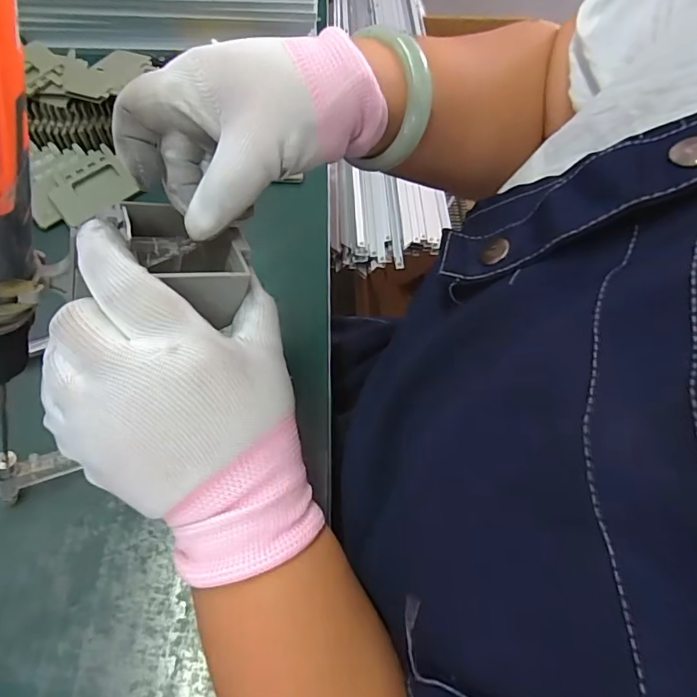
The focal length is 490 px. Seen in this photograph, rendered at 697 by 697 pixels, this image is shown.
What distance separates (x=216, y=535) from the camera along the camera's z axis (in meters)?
0.20

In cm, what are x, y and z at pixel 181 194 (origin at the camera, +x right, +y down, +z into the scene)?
(-8.4, -7.8, 22.7)

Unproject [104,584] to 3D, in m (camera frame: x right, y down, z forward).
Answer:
(-0.156, 0.145, 0.315)

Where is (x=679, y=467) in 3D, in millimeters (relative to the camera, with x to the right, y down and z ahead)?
(78, 27, 136)

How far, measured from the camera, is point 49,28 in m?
0.47

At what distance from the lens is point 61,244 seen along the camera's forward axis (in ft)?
1.33

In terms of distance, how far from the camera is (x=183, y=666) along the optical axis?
1.005ft

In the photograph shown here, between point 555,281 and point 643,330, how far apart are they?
0.04 meters

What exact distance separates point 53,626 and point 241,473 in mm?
207

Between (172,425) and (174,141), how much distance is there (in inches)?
5.42

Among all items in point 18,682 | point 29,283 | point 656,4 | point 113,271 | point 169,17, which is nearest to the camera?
point 113,271

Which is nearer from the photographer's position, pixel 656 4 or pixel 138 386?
pixel 138 386

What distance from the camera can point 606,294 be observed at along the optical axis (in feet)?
0.56

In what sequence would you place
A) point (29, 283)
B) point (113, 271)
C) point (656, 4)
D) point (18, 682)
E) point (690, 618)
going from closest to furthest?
point (690, 618)
point (113, 271)
point (29, 283)
point (656, 4)
point (18, 682)

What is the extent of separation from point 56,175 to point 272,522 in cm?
37.9

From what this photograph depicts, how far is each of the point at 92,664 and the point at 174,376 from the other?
226 millimetres

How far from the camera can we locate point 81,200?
403mm

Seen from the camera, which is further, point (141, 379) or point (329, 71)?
point (329, 71)

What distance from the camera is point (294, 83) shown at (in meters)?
0.19

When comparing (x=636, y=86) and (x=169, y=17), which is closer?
(x=636, y=86)

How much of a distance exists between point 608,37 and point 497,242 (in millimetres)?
118

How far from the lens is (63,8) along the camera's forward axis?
0.45 meters

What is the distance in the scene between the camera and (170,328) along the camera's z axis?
18.0cm
